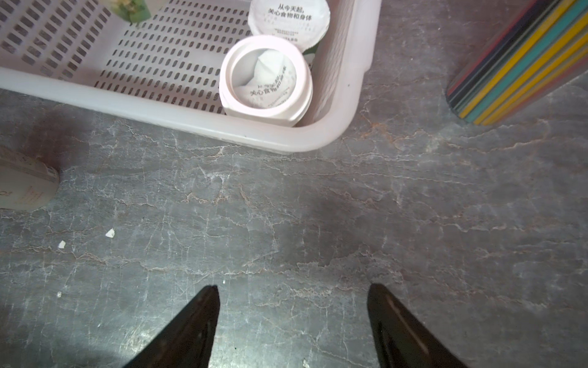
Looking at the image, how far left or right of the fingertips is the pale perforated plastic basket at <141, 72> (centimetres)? left by 18.7 cm
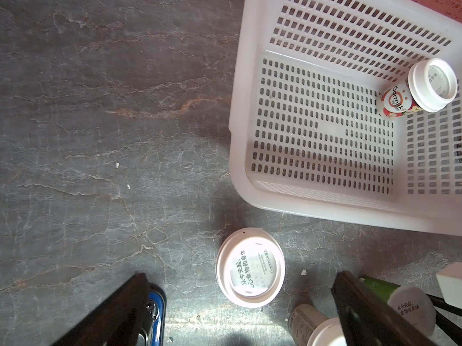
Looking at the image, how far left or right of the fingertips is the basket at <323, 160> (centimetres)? right by 12.9 cm
